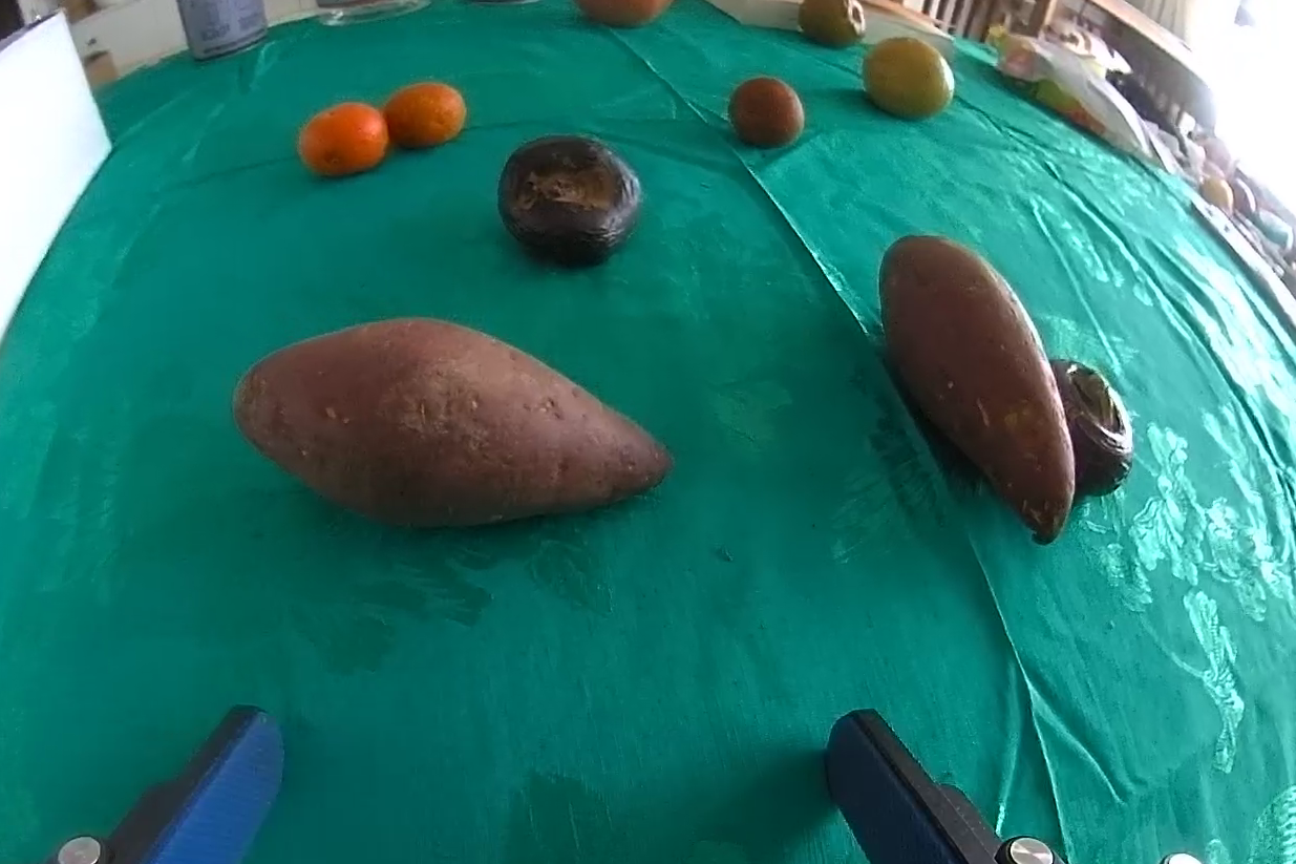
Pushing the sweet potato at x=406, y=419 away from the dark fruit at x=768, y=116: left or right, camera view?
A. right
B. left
B.
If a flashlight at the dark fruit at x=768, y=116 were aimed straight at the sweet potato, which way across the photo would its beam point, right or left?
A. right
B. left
B.
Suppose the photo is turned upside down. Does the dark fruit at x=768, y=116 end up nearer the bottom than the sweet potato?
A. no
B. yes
B.
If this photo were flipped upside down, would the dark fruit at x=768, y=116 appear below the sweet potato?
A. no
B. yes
B.
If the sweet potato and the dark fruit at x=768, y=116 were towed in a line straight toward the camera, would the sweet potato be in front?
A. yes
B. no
A.
